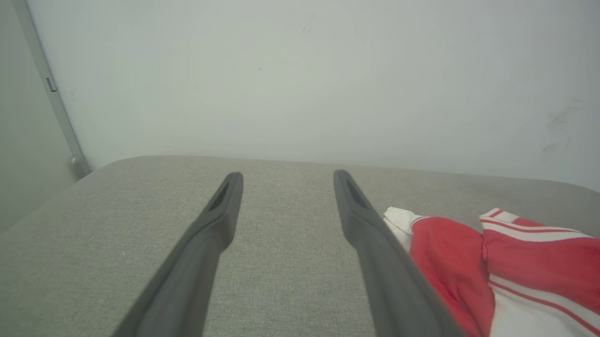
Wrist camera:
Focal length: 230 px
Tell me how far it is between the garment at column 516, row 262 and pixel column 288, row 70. I'd say 53.6cm.
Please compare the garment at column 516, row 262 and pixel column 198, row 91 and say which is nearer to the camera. The garment at column 516, row 262 is nearer the lens.
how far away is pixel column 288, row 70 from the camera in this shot Approximately 56.6cm.
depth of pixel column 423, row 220 I'd say 25.3cm.
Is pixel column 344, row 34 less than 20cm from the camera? no
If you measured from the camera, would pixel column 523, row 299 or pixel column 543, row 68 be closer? Pixel column 523, row 299 sits closer.
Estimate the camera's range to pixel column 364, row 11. 51.0cm from the camera.
